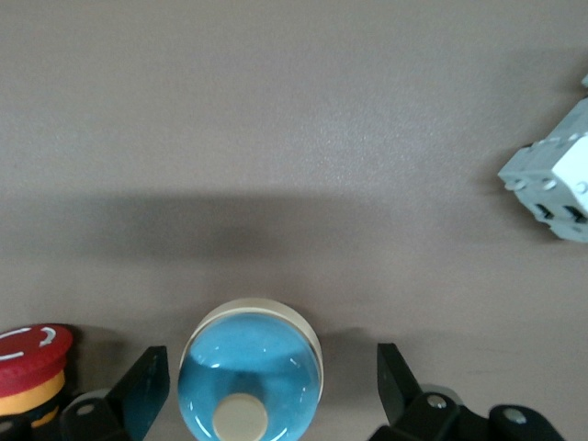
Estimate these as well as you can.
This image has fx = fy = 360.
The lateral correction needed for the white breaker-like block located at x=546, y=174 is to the right.
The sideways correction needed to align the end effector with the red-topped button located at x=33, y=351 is 9.4 centimetres left.
